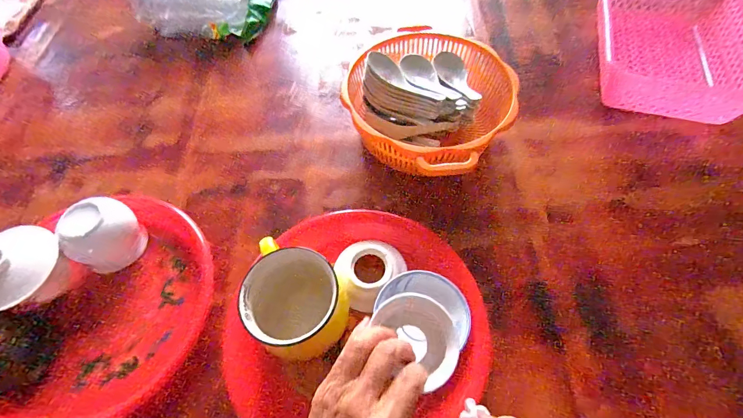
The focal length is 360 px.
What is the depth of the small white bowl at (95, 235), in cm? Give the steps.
Edge pixels: (56, 235), (148, 235)
Physical span: about 10.4 cm
Span in pixels = 148 - 56 = 92 px
Distance from the camera = focal length * physical span / span in pixels = 360 * 10.4 / 92 = 40.7 cm
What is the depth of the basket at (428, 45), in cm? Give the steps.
Edge pixels: (339, 98), (518, 99)
Physical span: about 24.0 cm
Span in pixels = sqrt((518 - 339)^2 + (99 - 98)^2) = 179 px
Distance from the camera = focal length * physical span / span in pixels = 360 * 24.0 / 179 = 48.3 cm
